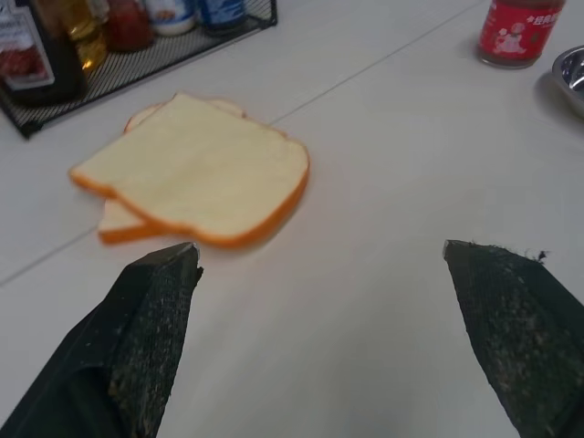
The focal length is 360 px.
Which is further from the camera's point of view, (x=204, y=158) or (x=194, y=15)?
(x=194, y=15)

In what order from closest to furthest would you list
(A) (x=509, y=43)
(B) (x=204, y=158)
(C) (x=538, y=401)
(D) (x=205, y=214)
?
(C) (x=538, y=401) → (D) (x=205, y=214) → (B) (x=204, y=158) → (A) (x=509, y=43)

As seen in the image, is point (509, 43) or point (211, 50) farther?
point (211, 50)

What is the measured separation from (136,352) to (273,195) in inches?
6.35

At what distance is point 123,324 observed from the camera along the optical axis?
0.06 metres

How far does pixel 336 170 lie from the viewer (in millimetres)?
260

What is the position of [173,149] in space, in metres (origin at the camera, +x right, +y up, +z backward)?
(-0.085, 0.053, -0.259)

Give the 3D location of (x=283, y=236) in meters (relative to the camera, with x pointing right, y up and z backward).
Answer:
(-0.005, -0.008, -0.224)

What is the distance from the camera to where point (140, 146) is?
0.26m

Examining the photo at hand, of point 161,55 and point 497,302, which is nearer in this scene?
point 497,302

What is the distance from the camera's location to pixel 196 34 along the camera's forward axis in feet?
1.34

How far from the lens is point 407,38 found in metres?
0.39

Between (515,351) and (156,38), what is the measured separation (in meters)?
0.46

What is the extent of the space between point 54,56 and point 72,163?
0.339ft

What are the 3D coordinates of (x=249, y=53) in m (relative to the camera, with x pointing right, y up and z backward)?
(-0.045, 0.180, -0.380)

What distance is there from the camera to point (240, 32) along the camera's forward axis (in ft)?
1.31

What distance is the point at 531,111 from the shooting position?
0.29m

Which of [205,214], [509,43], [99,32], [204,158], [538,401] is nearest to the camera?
[538,401]

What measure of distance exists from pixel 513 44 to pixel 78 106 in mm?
394

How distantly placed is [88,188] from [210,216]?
8.6 centimetres

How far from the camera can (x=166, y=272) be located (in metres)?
0.08

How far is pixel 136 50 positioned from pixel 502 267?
0.43 m

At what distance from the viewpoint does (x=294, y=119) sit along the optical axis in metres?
0.30
